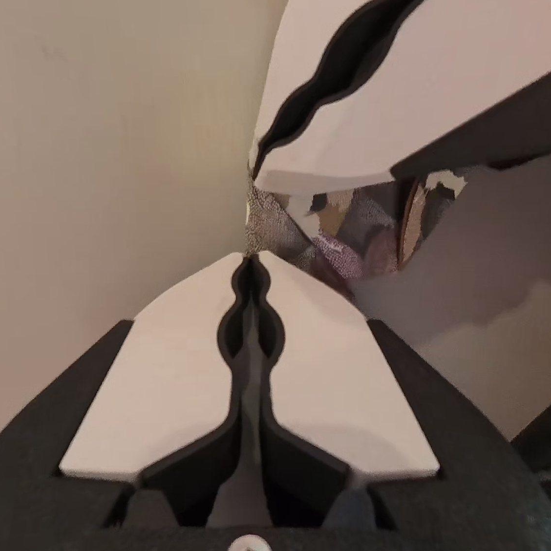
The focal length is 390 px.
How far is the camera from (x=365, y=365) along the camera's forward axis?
84 millimetres

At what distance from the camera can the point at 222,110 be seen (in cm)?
15.0

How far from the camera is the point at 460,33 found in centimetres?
8.3

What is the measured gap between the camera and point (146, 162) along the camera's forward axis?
146 mm

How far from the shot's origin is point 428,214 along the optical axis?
0.150 metres

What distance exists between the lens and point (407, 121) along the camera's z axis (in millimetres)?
94

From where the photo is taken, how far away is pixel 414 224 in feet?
0.482
